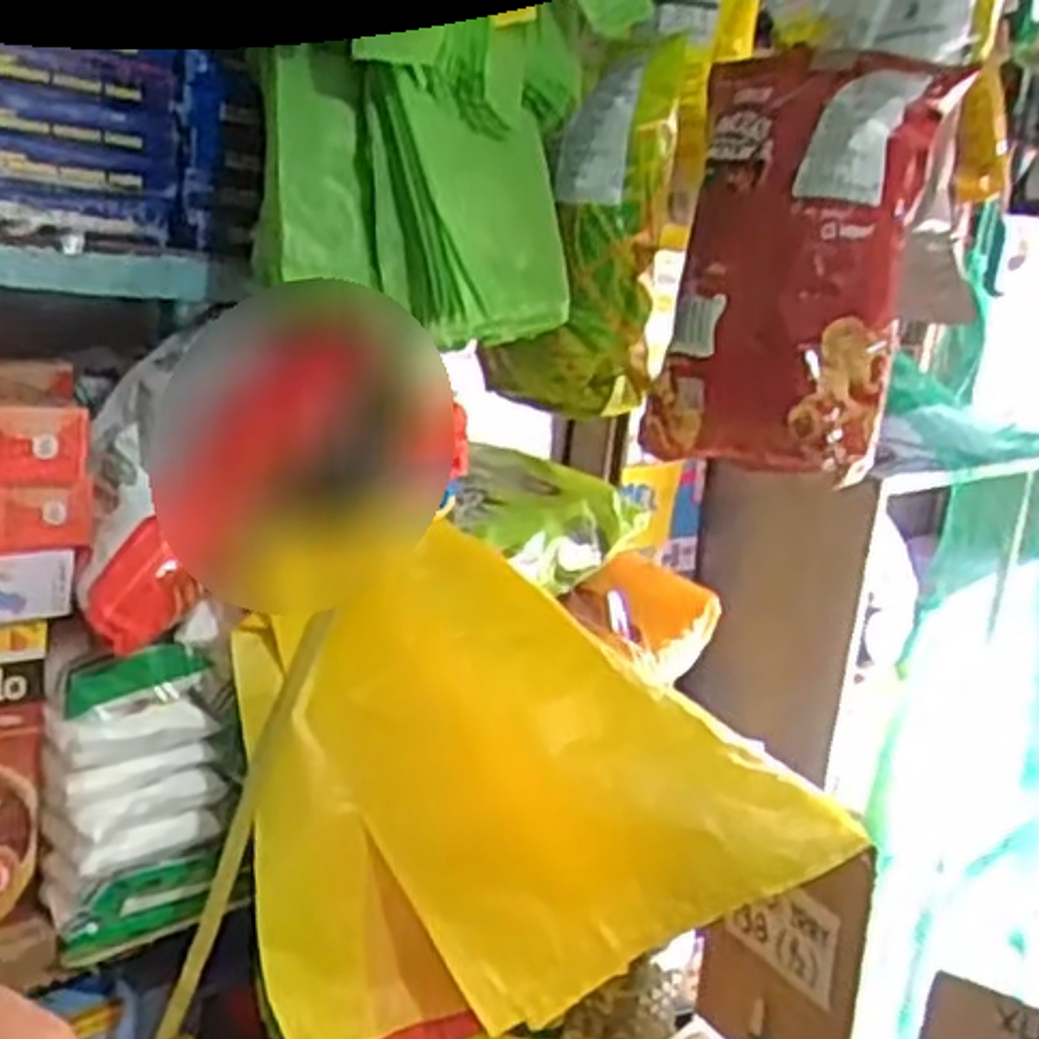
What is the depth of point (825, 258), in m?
0.766
